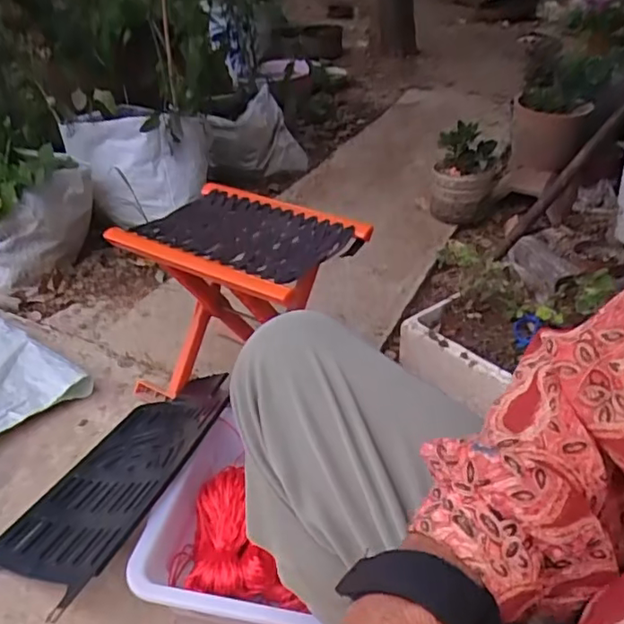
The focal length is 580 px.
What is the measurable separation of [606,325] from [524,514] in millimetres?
105

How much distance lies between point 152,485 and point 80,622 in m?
0.177

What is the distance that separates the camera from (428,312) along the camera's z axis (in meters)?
1.129

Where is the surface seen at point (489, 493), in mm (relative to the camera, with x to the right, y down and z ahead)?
(79, 80, 258)

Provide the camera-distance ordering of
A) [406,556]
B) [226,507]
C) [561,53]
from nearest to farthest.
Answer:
[406,556]
[226,507]
[561,53]

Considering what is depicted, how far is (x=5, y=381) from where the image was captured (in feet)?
3.562

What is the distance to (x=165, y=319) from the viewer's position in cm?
130.0

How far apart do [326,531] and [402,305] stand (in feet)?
3.137

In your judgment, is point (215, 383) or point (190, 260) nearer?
point (190, 260)

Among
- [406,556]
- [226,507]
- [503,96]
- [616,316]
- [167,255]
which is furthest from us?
[503,96]

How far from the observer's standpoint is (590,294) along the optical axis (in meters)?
0.955

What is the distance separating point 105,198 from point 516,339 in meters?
1.095

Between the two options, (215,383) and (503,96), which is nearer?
(215,383)

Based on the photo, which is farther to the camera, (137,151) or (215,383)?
(137,151)

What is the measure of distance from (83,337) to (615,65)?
176.5 cm

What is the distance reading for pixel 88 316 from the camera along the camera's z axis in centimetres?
131.2

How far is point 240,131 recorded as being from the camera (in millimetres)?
1894

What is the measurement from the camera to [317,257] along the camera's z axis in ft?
2.808

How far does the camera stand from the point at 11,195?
4.365 ft

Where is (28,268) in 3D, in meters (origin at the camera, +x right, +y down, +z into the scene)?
(-0.683, -0.105, 1.399)

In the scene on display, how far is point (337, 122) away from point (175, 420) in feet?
6.095

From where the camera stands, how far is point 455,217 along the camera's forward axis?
1.579 meters

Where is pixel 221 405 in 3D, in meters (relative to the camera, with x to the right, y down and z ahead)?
(-0.139, 0.143, 0.888)
